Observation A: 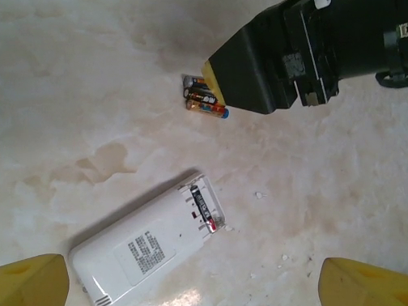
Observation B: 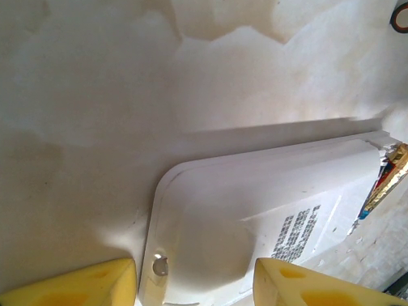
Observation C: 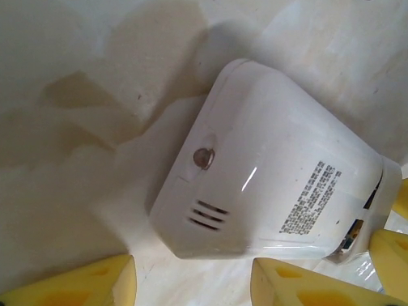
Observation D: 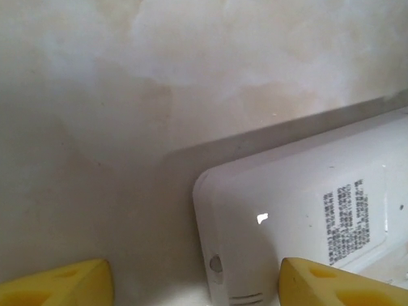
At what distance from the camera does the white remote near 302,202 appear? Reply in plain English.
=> The distance from the camera to the white remote near 302,202 is 9.8 centimeters.
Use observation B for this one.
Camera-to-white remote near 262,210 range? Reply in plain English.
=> The distance from the camera to the white remote near 262,210 comes out to 8.4 centimeters.
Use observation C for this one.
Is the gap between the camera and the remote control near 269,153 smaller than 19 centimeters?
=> yep
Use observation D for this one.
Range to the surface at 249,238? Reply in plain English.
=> The surface at 249,238 lies at roughly 9.2 centimeters from the camera.
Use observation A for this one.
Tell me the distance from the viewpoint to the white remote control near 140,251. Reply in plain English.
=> The white remote control near 140,251 has a depth from the camera of 22.6 centimeters.
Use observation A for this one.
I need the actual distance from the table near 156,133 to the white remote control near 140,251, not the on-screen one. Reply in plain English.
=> The white remote control near 140,251 lies at a distance from the table near 156,133 of about 9.6 centimeters.
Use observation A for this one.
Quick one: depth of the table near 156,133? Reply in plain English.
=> Looking through the camera, the table near 156,133 is about 26.7 centimeters away.
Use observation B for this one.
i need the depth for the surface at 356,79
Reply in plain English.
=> From where the picture was taken, the surface at 356,79 is about 12.1 centimeters away.
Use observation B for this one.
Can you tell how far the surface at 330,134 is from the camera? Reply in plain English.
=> The depth of the surface at 330,134 is 12.8 centimeters.
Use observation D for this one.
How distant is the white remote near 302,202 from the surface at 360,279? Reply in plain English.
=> A string stretched from the surface at 360,279 to the white remote near 302,202 would measure 2.8 centimeters.
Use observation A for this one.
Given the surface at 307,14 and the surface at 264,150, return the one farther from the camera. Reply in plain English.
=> Depth comparison of the surface at 307,14 and the surface at 264,150: the farther is the surface at 264,150.
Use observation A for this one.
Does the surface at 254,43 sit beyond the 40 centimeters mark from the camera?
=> nope
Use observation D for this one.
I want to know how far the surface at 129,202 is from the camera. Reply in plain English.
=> The distance between the lens and the surface at 129,202 is 9.2 centimeters.
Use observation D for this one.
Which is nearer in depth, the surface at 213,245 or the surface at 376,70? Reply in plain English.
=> Measured from the camera, the closer of the surface at 213,245 and the surface at 376,70 is the surface at 213,245.
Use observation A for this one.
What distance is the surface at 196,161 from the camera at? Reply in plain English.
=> The surface at 196,161 lies at roughly 28.7 centimeters from the camera.
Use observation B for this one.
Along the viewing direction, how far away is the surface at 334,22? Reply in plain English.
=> The camera sees the surface at 334,22 at a depth of 9.7 centimeters.
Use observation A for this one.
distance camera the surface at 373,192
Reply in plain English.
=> The distance between the lens and the surface at 373,192 is 45.3 centimeters.
